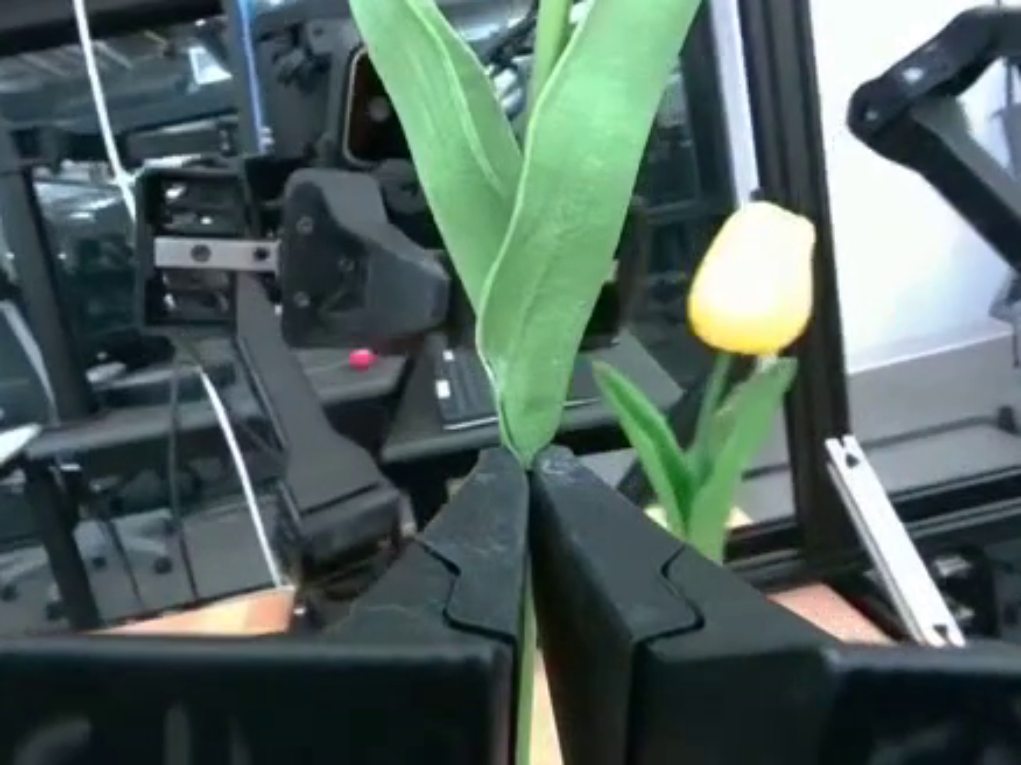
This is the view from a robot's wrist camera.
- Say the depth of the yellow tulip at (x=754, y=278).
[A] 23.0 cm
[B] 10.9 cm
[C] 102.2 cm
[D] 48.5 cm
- A
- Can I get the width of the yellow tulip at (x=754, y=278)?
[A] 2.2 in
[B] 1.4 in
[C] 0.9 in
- B
